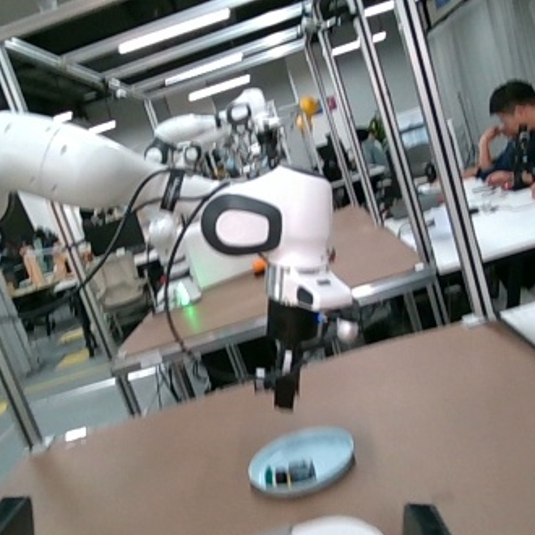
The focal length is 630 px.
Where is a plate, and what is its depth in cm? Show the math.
Pixel: (323, 448)
Edge pixels: (250, 477), (352, 448)
Size in the image = sqrt((352 - 250)^2 + (477 - 448)^2) = 106 px
Real size ≈ 17.7 cm
Depth = focal length * real size / size in the image = 630 * 17.7 / 106 = 105.2 cm
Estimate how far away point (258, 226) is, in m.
0.761
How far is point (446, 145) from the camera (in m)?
1.402
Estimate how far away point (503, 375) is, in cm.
116.3
